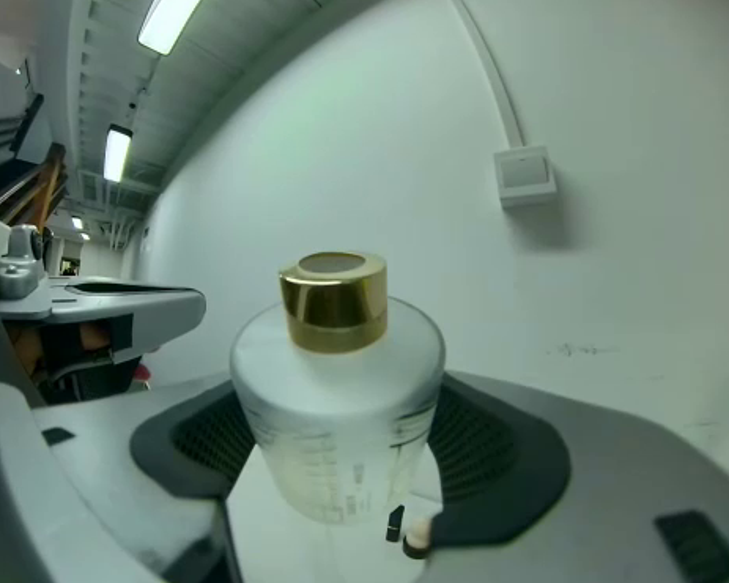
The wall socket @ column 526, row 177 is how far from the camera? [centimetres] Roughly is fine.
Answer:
30 centimetres
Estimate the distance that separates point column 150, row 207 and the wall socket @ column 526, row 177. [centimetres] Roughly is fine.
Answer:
388 centimetres
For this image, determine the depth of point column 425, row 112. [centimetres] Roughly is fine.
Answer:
43 centimetres
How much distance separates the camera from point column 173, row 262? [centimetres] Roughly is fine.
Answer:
133 centimetres
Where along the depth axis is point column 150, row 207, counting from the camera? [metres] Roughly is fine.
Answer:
2.35 metres
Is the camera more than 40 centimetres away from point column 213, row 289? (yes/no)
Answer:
yes
